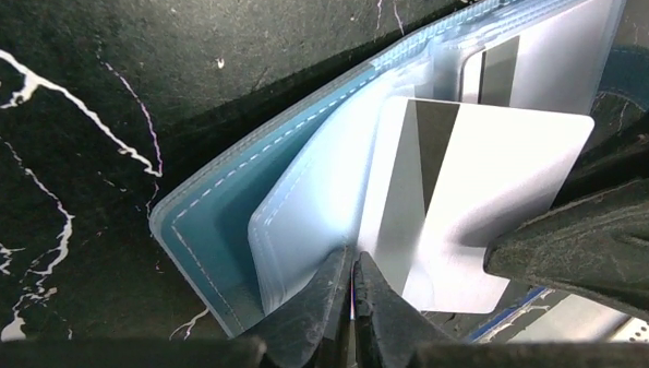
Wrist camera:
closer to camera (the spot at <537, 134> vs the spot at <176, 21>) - The spot at <176, 21>.
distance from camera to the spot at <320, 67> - 0.106m.
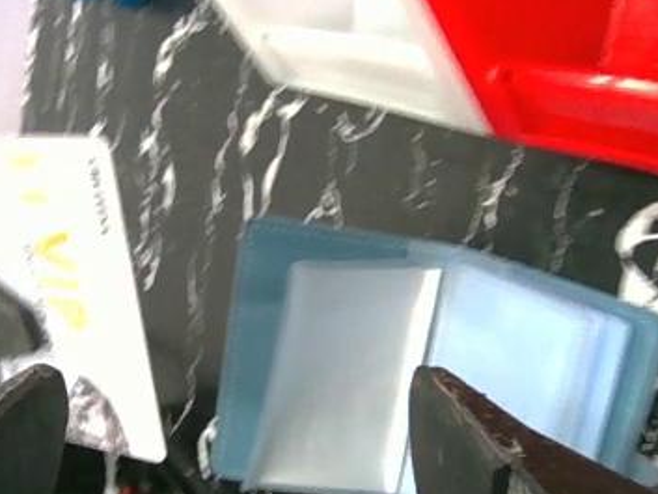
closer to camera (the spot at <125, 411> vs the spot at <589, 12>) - The spot at <125, 411>.
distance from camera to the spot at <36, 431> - 0.128m.
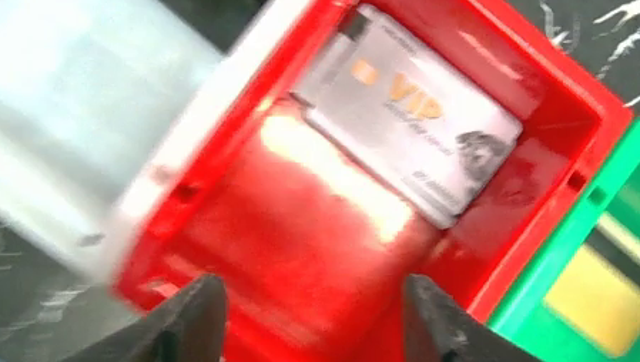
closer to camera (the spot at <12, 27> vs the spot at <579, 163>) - The spot at <579, 163>.
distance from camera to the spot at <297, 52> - 0.218m.
